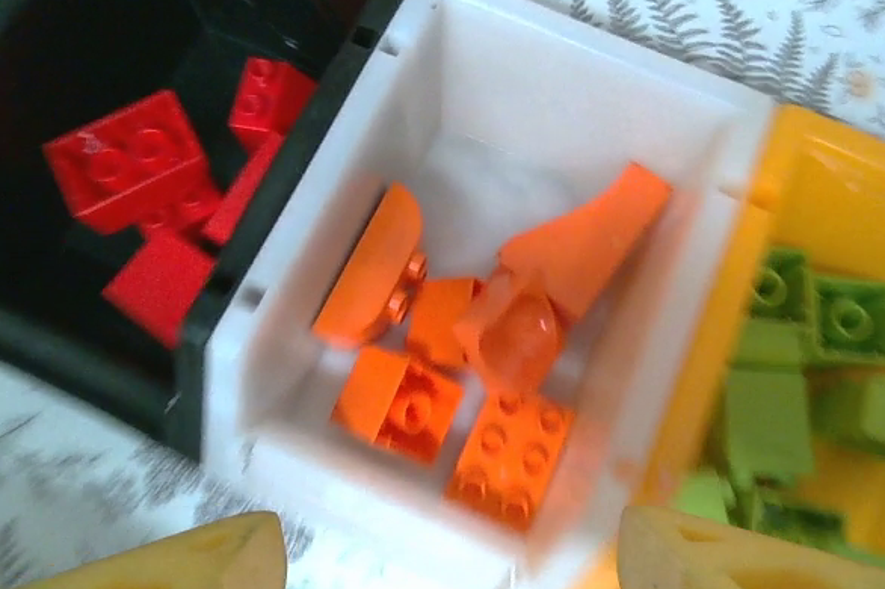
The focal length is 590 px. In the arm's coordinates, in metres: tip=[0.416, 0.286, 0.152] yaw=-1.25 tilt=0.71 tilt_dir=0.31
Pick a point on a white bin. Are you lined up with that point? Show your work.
White bin: at (562, 86)
Where the gripper would land if it went straight down: (448, 507)
Offset right in the picture ~ 0.041 m
Offset up in the picture ~ 0.136 m
Picture right, in the arm's axes = (cos(yaw), sin(yaw)) = (cos(-1.25), sin(-1.25)) = (0.315, -0.949)
Picture up, in the arm's axes = (-sin(yaw), cos(yaw)) = (0.949, 0.315)
Move = offset right * picture right + offset up * picture up = 0.041 * (0.315, -0.949) + 0.136 * (0.949, 0.315) = (0.142, 0.004) m
Goal = tip + move = (0.416, 0.286) + (0.142, 0.004) = (0.558, 0.290) m
Distance to move = sqrt(0.142**2 + 0.004**2) = 0.142 m
Lined up (within 0.02 m)? 0.142 >= 0.02, so no
